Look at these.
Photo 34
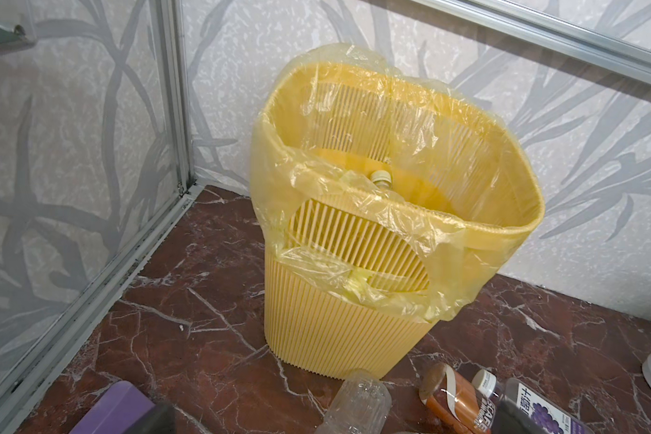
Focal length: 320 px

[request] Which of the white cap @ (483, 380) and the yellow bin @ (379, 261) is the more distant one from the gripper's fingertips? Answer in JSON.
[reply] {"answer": "white cap"}
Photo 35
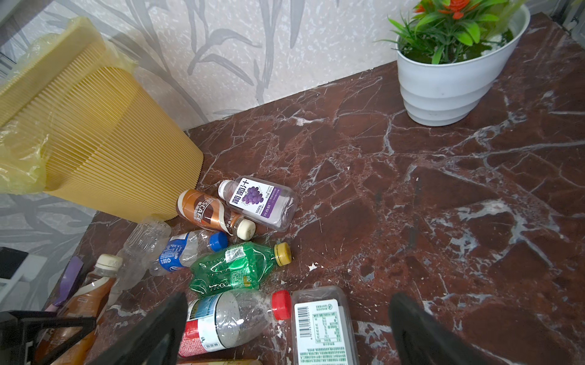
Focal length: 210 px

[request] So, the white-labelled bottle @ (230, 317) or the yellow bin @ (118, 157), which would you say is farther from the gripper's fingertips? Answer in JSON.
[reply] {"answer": "yellow bin"}
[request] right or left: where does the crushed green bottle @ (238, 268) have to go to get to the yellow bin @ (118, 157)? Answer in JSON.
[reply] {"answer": "left"}
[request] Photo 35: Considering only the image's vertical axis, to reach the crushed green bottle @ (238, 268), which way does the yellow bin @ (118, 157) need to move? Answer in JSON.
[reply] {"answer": "down"}
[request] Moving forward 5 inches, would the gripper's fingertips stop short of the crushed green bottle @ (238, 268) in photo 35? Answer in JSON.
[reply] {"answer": true}
